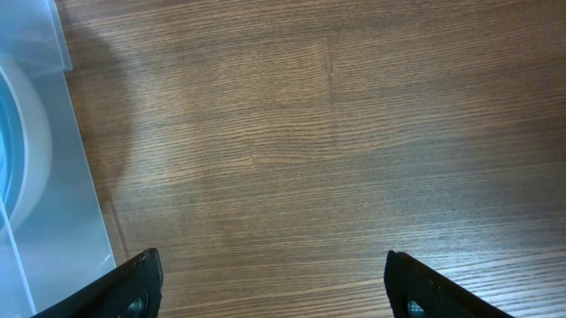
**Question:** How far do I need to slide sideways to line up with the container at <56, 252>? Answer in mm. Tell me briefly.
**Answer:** Approximately 211 mm left.

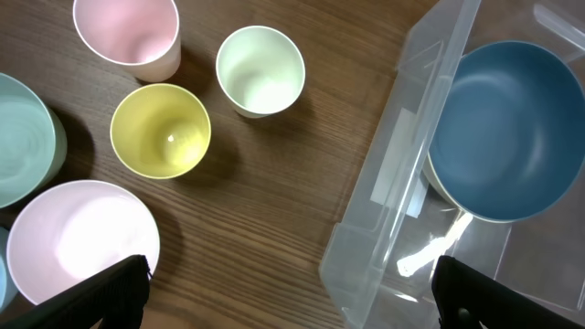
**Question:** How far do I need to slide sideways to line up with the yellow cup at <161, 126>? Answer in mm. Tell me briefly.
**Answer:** Approximately 137 mm left.

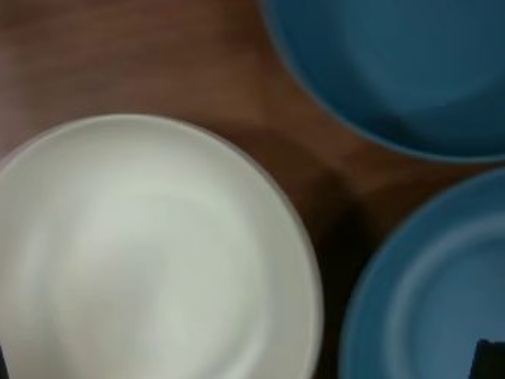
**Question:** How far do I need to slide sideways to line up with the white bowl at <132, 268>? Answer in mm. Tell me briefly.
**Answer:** Approximately 76 mm left.

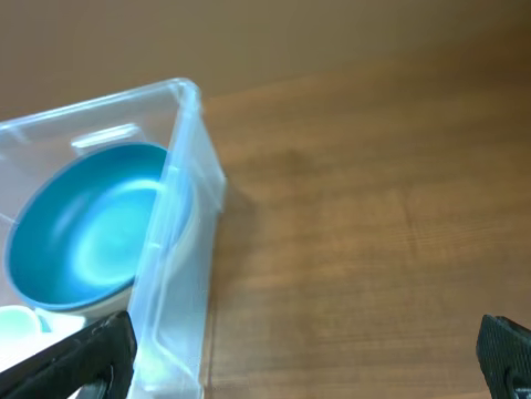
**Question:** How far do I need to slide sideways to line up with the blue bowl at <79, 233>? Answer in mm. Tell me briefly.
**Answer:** Approximately 283 mm left.

